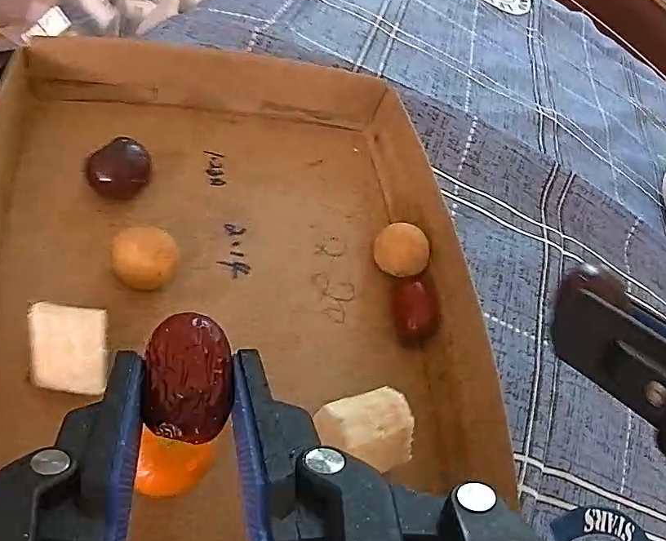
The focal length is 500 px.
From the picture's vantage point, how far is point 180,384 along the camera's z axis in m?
0.107

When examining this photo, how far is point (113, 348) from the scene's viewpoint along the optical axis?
0.177 meters

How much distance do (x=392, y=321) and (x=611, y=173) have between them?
0.957 feet

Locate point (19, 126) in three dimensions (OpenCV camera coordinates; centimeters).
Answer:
(-14.5, -6.9, 19.8)

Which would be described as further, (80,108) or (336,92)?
(336,92)

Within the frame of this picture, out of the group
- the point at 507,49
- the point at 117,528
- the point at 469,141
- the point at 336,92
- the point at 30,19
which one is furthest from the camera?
the point at 30,19

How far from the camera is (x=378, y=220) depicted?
263mm

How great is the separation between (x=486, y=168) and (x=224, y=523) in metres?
0.261

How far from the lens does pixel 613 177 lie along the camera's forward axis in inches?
15.36

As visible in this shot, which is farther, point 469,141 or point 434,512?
point 469,141

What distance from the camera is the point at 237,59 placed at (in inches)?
9.49

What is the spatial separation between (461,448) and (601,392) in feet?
0.405

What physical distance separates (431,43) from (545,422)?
0.302 meters

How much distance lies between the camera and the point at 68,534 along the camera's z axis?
0.062 meters

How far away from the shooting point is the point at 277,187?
24.8 cm

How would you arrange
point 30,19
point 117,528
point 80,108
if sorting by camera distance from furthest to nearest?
point 30,19
point 80,108
point 117,528

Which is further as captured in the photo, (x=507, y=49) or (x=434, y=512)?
(x=507, y=49)

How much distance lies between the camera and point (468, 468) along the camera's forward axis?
20.0cm

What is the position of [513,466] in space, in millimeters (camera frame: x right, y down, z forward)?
(77, 77, 183)

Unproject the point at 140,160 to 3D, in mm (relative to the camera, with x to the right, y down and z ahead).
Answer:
(-82, -48, 203)

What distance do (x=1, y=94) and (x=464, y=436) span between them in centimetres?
25.1

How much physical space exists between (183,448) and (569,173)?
0.310m

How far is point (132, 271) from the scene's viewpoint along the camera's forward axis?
178 millimetres
